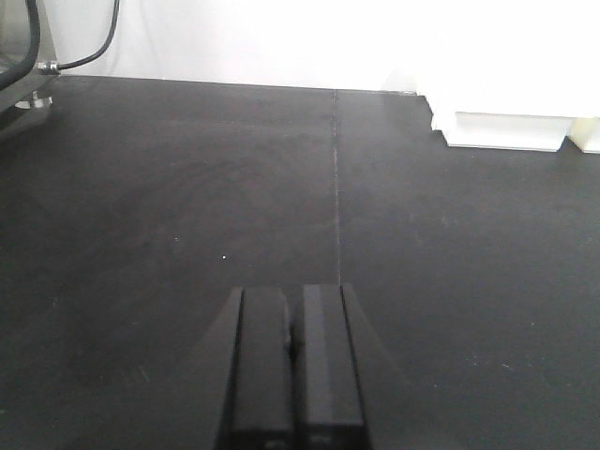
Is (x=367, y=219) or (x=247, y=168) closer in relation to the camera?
(x=367, y=219)

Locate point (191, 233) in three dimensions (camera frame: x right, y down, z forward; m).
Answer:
(-0.085, 0.025, 0.396)

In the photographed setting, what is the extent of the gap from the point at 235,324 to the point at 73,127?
0.56 metres

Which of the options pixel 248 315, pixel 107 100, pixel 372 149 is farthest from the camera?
pixel 107 100

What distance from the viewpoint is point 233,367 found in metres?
0.08

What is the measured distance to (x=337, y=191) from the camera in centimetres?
46.4

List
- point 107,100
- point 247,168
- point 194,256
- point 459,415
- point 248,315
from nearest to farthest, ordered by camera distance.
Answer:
point 248,315 < point 459,415 < point 194,256 < point 247,168 < point 107,100

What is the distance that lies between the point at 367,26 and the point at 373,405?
693 mm

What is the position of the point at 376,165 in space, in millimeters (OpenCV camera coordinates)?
(95, -44, 512)

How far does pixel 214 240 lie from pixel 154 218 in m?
0.07

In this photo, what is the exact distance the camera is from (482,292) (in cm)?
34.6

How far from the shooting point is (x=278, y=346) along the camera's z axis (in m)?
0.09

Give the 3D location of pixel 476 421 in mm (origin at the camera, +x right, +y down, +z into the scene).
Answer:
(103, 120, 258)

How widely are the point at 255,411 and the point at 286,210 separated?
35.6 centimetres

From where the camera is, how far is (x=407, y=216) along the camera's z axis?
0.43m

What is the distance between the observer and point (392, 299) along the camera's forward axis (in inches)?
13.24

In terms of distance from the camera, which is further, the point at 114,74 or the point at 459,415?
the point at 114,74

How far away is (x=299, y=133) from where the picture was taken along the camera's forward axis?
0.58 meters

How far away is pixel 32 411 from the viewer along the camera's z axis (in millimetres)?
255

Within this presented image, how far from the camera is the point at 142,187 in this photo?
1.508 ft

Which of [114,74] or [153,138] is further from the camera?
[114,74]

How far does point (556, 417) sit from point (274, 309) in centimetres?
24.2

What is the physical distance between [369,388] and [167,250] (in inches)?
12.62
